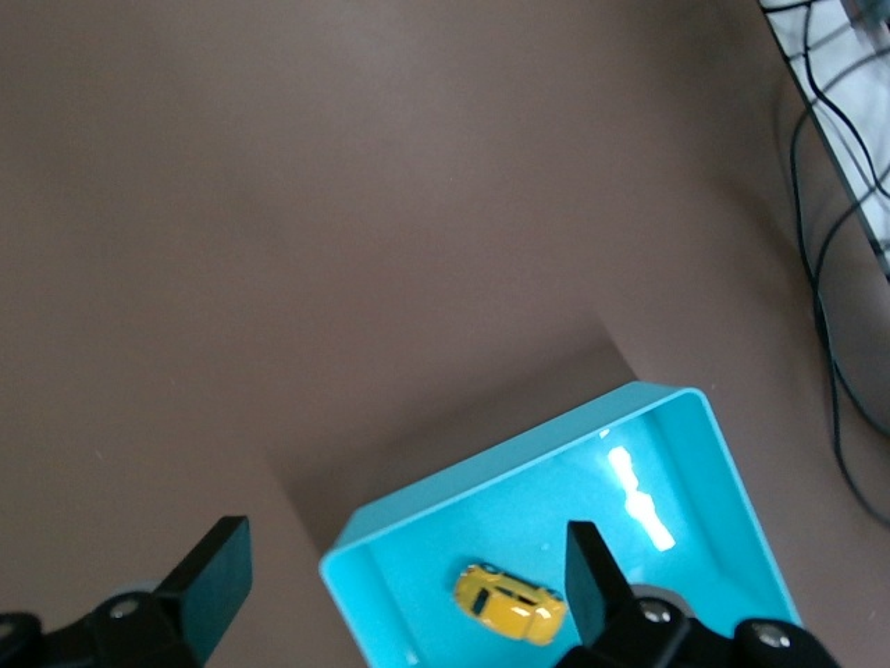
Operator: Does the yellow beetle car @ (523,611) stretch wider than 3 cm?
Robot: Yes.
